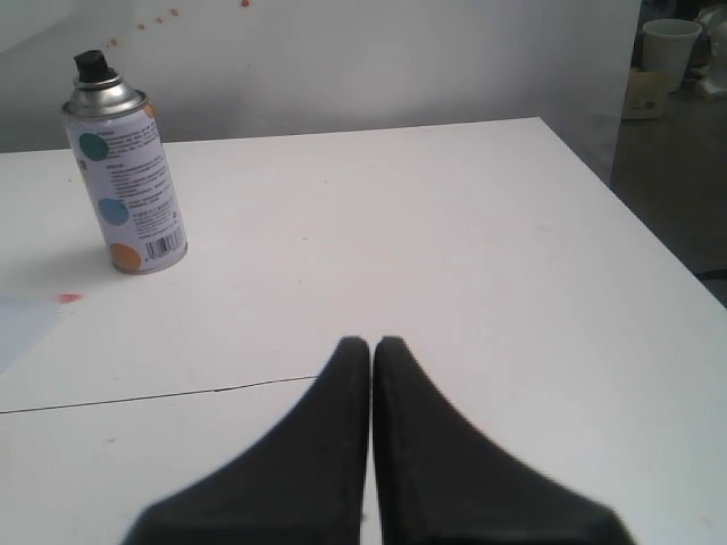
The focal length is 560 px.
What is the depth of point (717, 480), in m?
0.292
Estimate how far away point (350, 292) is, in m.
0.430
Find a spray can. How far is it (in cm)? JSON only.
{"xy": [124, 185], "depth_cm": 41.2}
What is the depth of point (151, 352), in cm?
38.2
